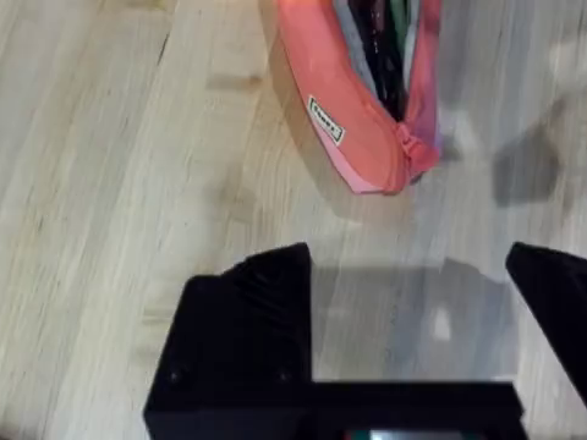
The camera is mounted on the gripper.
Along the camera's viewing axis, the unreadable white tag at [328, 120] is 12 inches out.
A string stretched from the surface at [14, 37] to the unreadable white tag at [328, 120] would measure 12 inches.
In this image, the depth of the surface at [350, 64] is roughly 11 inches.
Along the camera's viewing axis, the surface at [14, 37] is 16 inches out.
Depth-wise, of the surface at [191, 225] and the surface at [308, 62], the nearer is the surface at [308, 62].
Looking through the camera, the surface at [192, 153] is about 14 inches away.
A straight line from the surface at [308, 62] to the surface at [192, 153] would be 5 inches long.
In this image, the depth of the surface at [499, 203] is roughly 13 inches.
